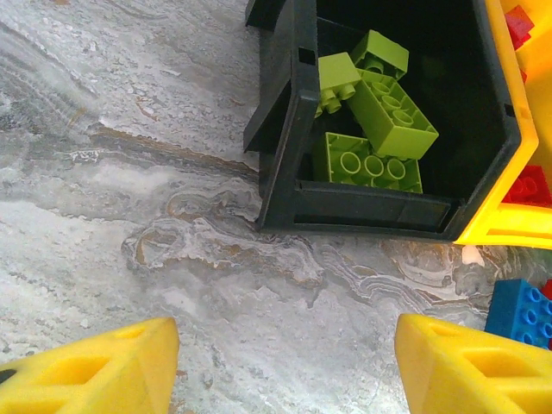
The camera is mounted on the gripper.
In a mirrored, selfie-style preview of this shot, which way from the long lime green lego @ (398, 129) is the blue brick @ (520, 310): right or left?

left

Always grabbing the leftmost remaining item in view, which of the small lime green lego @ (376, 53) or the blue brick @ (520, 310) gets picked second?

the blue brick

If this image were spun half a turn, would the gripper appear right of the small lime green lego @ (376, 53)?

yes

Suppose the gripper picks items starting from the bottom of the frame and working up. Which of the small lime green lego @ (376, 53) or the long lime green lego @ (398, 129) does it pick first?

the long lime green lego

